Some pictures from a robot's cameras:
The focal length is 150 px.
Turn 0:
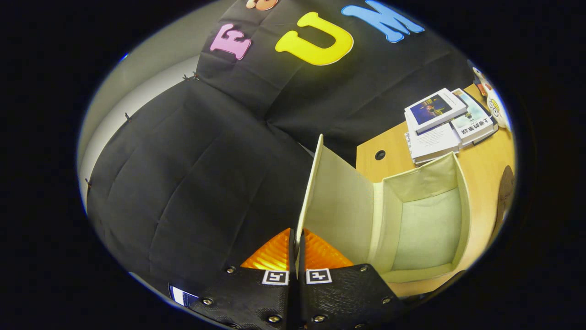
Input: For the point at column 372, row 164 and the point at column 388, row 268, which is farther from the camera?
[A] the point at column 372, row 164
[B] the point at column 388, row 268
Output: [A] the point at column 372, row 164
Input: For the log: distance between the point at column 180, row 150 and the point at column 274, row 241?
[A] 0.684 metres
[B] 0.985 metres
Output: [A] 0.684 metres
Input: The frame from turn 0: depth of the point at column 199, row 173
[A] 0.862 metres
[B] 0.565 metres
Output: [B] 0.565 metres
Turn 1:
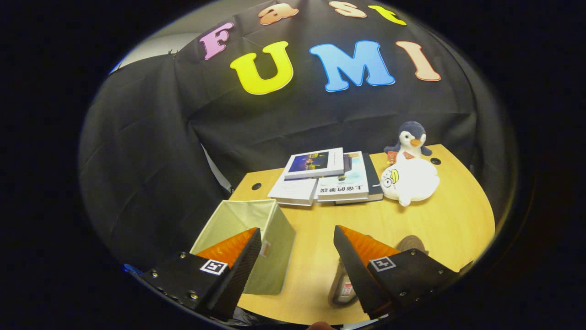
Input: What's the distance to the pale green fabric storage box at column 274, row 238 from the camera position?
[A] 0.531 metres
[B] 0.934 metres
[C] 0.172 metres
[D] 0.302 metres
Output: [D] 0.302 metres
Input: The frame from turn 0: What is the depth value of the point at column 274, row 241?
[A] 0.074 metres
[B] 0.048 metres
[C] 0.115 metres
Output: [C] 0.115 metres
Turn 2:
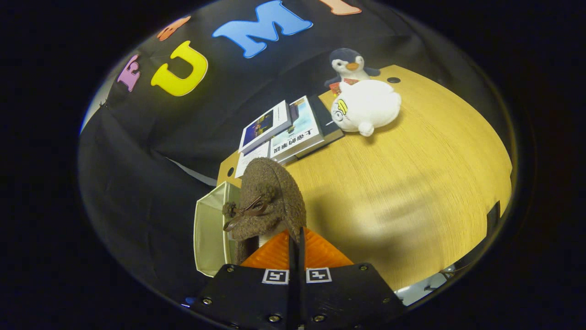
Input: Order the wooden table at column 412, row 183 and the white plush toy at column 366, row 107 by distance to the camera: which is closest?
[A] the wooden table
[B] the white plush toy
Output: [A] the wooden table
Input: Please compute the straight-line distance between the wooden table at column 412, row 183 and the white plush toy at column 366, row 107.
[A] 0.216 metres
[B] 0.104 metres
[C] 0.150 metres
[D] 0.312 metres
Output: [A] 0.216 metres
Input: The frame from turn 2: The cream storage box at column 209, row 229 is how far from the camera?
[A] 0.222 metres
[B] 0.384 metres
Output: [B] 0.384 metres
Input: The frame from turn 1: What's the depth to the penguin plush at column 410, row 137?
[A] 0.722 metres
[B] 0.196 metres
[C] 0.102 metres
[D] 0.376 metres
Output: [D] 0.376 metres
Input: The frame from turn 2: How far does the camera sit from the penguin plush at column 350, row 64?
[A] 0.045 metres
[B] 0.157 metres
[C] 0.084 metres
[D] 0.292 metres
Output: [D] 0.292 metres
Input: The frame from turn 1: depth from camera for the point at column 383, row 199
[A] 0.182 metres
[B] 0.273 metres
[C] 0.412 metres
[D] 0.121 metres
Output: [C] 0.412 metres
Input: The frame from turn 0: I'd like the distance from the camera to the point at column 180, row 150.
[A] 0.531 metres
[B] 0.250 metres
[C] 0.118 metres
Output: [A] 0.531 metres
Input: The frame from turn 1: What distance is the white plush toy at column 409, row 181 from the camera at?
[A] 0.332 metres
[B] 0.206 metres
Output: [A] 0.332 metres
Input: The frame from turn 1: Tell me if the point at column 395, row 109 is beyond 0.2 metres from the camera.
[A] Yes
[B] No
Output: [A] Yes
